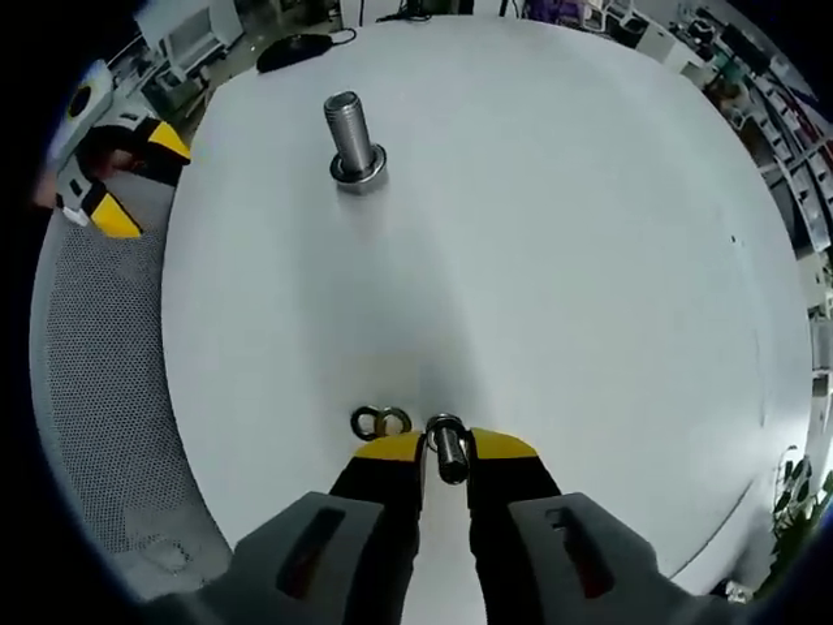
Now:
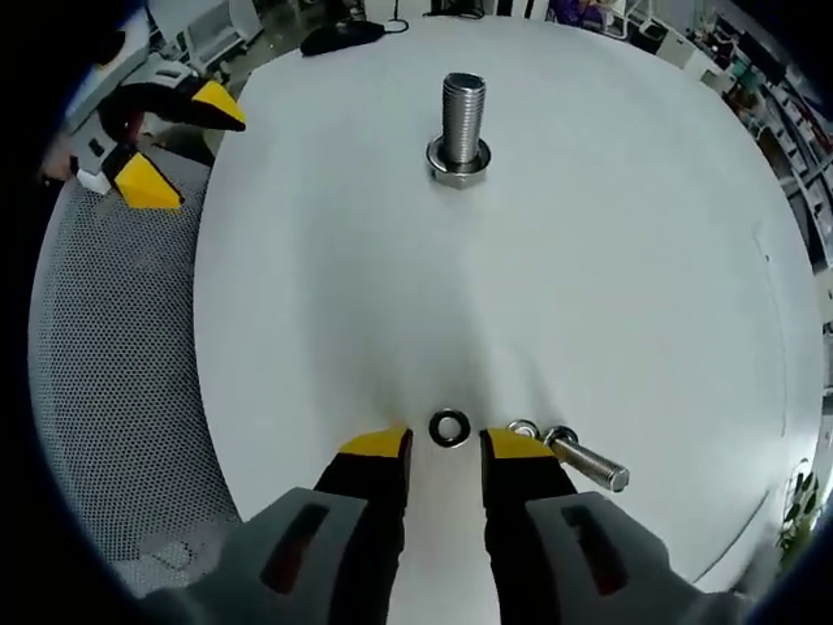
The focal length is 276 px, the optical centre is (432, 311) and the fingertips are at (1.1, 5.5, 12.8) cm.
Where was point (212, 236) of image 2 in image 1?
[175, 261]
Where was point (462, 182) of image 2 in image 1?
[361, 189]
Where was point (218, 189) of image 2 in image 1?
[180, 213]
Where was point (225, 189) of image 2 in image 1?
[188, 213]
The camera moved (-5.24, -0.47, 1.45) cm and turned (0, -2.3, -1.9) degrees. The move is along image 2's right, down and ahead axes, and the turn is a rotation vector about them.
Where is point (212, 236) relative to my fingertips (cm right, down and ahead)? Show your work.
Same point in image 1: (175, 261)
Lens distortion: too large to triangulate
Depth by eye ≈ 15.3 cm
Right of the camera ≈ -16.6 cm
Down from the camera ≈ -5.7 cm
From the fingertips = (right, down, depth) − fingertips = (-16.6, -5.7, 15.3) − (1.1, 5.5, 12.8) = (-17.7, -11.2, 2.5) cm
Between the fingers? no
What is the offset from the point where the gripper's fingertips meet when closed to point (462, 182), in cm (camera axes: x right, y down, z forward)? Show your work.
Same point in image 1: (361, 189)
Lens distortion: too large to triangulate
Depth by eye ≈ 14.6 cm
Right of the camera ≈ 1.7 cm
Down from the camera ≈ -7.4 cm
From the fingertips = (right, down, depth) − fingertips = (1.7, -7.4, 14.6) − (1.1, 5.5, 12.8) = (0.6, -12.9, 1.8) cm
Between the fingers? no
